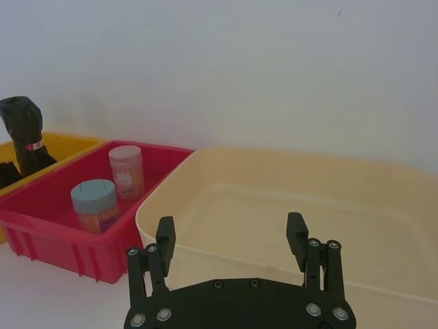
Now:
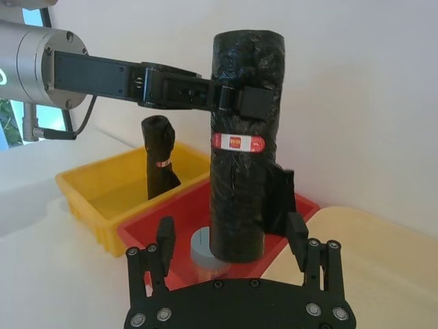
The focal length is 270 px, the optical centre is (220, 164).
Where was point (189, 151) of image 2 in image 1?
[66, 136]
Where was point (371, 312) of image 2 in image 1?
[249, 218]
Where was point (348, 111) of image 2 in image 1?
[196, 63]
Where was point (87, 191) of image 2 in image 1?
out of view
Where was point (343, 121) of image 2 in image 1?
[195, 72]
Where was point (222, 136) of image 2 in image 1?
moved
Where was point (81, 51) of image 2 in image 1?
out of view
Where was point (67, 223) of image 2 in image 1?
out of view
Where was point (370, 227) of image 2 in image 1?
[237, 157]
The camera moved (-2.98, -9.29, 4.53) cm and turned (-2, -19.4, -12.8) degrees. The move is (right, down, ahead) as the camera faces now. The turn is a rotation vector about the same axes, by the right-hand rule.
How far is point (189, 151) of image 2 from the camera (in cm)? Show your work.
Match in image 1: (66, 136)
Lens distortion: small
With the camera's turn undone = (66, 136) rotated by (2, 19.4, 12.8) degrees = (179, 110)
Parallax in y = 110 - 151 = -41 px
Pixels from centre = 110 - 164 = -54 px
Depth = (focal length * move down - pixels from centre * move ahead) / parallax = (270 * (-9.29) - (-54) * 4.53) / (-41) = (-2508.3 - (-244.62)) / (-41) = -2263.68 / (-41) = 55.2 cm
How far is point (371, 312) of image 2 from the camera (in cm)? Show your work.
Match in image 1: (249, 218)
Lens distortion: small
With the camera's turn undone = (249, 218) rotated by (2, 19.4, 12.8) degrees = (334, 229)
Parallax in y = 229 - 312 = -83 px
Pixels from centre = 229 - 164 = 65 px
Depth = (focal length * move down - pixels from centre * move ahead) / parallax = (270 * (-9.29) - 65 * 4.53) / (-83) = (-2508.3 - 294.45) / (-83) = -2802.75 / (-83) = 33.8 cm
